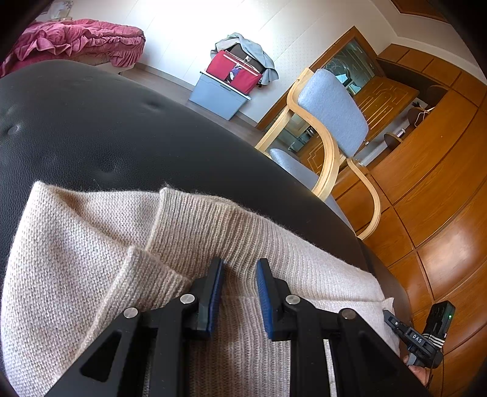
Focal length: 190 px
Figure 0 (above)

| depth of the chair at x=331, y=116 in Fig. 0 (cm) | 63.2 |
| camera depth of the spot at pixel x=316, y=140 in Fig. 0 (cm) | 243.9 |
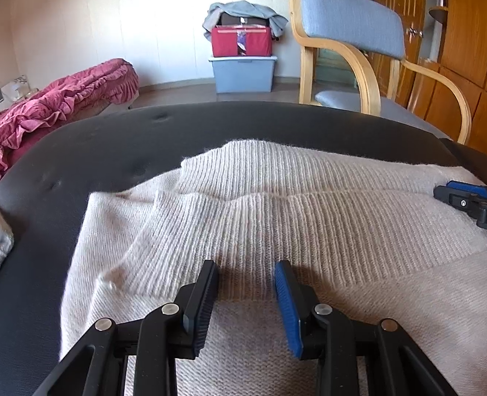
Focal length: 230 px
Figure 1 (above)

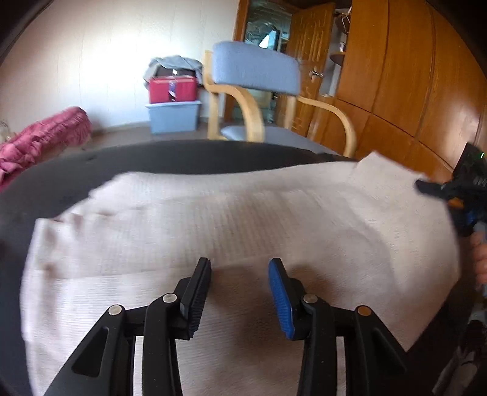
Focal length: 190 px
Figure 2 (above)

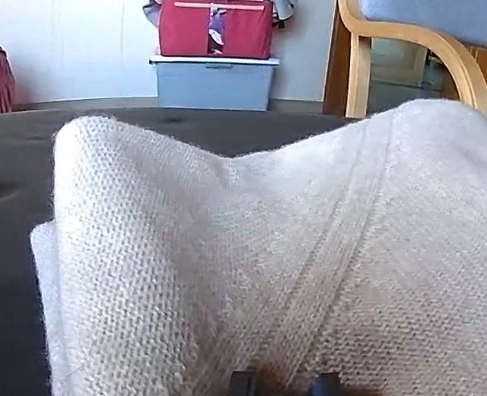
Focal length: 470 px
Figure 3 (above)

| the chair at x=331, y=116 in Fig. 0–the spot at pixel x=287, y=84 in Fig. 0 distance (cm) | 163.3 |
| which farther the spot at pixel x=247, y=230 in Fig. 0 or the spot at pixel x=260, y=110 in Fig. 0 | spot at pixel x=260, y=110 in Fig. 0 |
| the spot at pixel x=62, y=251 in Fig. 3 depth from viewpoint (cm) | 13.8 |
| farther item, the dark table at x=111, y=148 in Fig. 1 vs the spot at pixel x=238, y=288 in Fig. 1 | dark table at x=111, y=148 in Fig. 1 |
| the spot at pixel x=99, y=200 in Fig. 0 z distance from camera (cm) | 9.1 |
